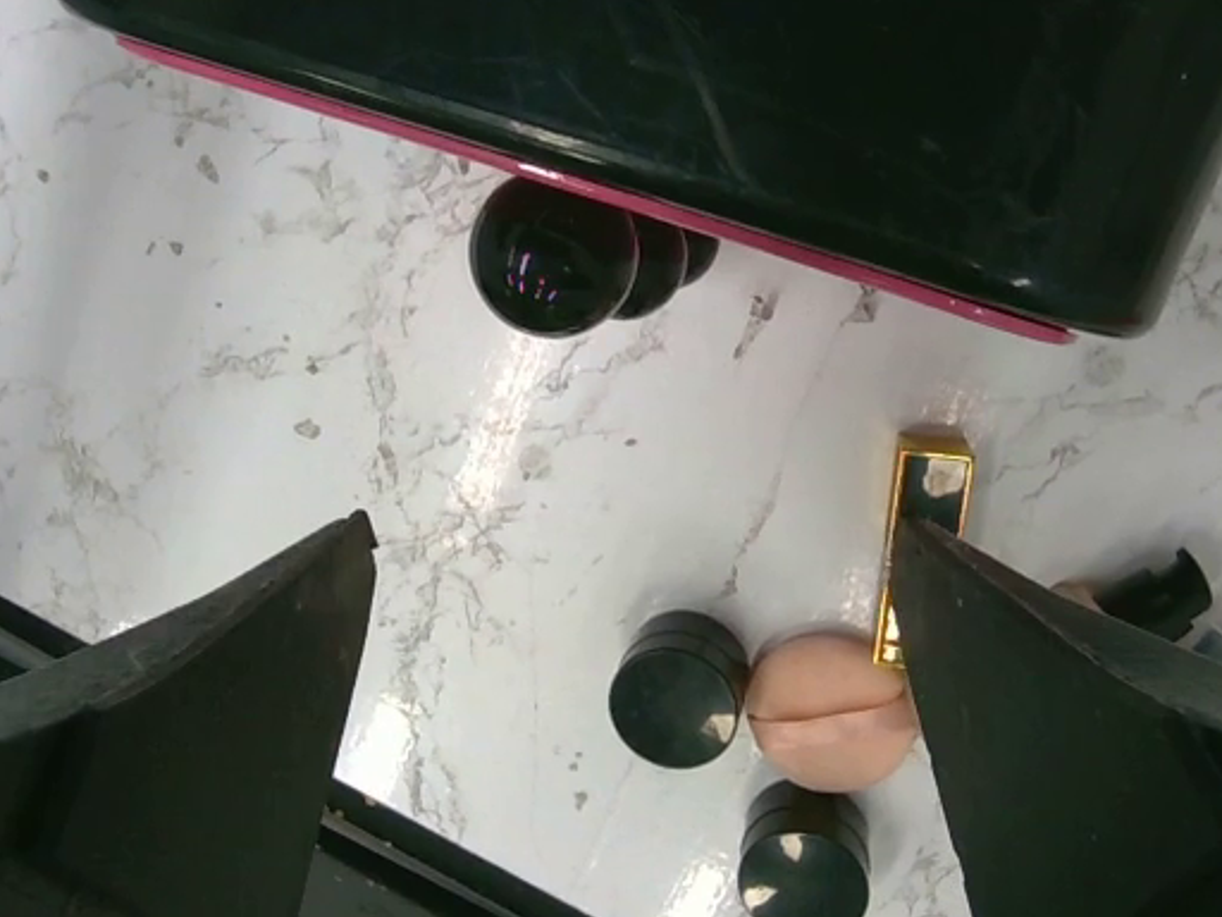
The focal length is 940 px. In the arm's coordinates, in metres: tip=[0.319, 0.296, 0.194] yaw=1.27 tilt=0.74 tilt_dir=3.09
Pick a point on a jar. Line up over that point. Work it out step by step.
Jar: at (676, 686)
Spot straight below the gripper: (746, 391)
Error right in the image ≈ -0.019 m
Error up in the image ≈ -0.097 m
Image right, in the arm's axes = (cos(yaw), sin(yaw)) = (cos(1.27), sin(1.27)) = (0.296, 0.955)
Image up, in the arm's axes = (-sin(yaw), cos(yaw)) = (-0.955, 0.296)
Move = error right · image right + error up · image up = -0.019 · (0.296, 0.955) + (-0.097) · (-0.955, 0.296) = (0.087, -0.047) m
New position = tip + move = (0.319, 0.296) + (0.087, -0.047) = (0.406, 0.249) m
Distance to move = √(0.087² + (-0.047)²) = 0.099 m
Lined up already (within 0.02 m)? 0.099 ≥ 0.02, so no
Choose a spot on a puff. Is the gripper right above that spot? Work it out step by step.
Puff: at (829, 708)
Spot straight below the gripper: (746, 391)
Error right in the image ≈ 0.032 m
Error up in the image ≈ -0.109 m
Image right, in the arm's axes = (cos(yaw), sin(yaw)) = (cos(1.27), sin(1.27)) = (0.296, 0.955)
Image up, in the arm's axes = (-sin(yaw), cos(yaw)) = (-0.955, 0.296)
Move = error right · image right + error up · image up = 0.032 · (0.296, 0.955) + (-0.109) · (-0.955, 0.296) = (0.114, -0.002) m
New position = tip + move = (0.319, 0.296) + (0.114, -0.002) = (0.433, 0.294) m
Distance to move = √(0.114² + (-0.002)²) = 0.114 m
Lined up (within 0.02 m)? 0.114 ≥ 0.02, so no
